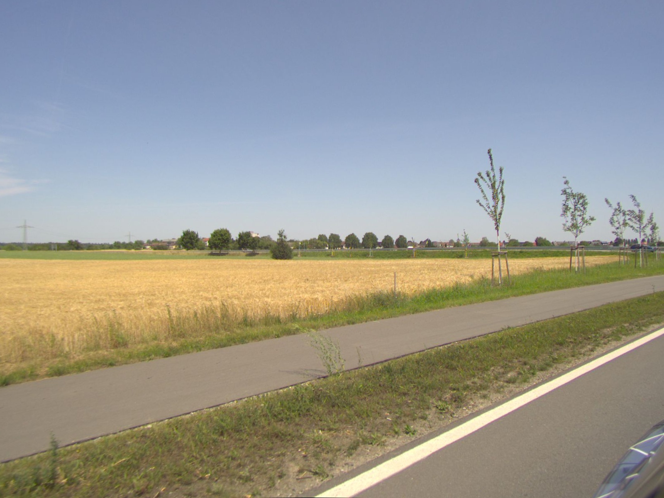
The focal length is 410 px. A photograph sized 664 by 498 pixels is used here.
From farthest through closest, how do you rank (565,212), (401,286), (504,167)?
(565,212)
(504,167)
(401,286)

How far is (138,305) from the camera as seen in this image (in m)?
11.2

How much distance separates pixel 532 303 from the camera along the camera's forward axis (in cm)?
1411

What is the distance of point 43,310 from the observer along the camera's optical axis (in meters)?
10.2

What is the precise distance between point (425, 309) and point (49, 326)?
10055mm

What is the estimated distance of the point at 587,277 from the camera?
23303 mm

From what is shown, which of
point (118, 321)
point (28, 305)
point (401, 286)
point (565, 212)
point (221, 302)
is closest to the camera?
point (118, 321)

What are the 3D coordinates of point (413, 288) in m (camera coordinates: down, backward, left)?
(1.46, -16.06, -3.12)

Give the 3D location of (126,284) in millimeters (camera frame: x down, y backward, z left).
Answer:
(1801, -21115, 10756)

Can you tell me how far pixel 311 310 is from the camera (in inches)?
497

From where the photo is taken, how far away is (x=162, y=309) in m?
10.1

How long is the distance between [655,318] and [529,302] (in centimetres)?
584

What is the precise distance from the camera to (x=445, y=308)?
1343 cm

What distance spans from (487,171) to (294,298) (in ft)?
39.6

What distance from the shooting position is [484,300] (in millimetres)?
15081

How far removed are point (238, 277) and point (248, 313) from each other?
15368 mm

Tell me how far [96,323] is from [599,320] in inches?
406

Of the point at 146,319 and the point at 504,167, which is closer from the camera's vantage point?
the point at 146,319

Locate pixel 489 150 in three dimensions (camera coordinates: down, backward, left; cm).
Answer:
(-460, -2041, -766)

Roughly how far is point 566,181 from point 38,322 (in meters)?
27.7

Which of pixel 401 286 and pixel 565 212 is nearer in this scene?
pixel 401 286

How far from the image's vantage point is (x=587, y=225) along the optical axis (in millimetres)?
26525

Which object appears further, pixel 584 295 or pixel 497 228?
pixel 497 228
